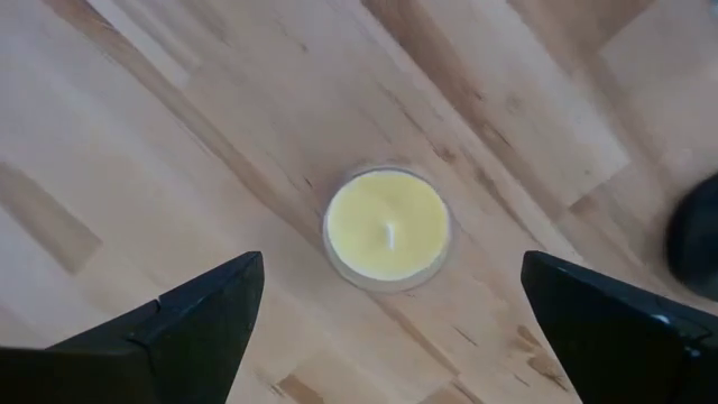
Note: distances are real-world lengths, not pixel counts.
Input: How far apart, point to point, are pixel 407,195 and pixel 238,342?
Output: 7.8 cm
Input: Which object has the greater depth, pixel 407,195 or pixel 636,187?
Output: pixel 636,187
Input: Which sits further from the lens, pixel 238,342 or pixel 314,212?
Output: pixel 314,212
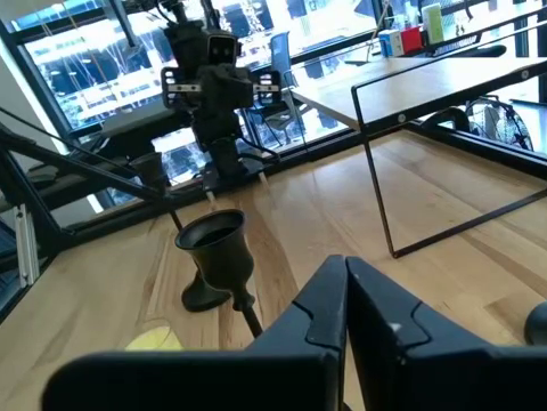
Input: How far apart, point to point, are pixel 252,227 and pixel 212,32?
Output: 29.9 cm
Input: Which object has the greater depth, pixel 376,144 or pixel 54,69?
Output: pixel 54,69
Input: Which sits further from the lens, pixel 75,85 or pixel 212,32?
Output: pixel 75,85
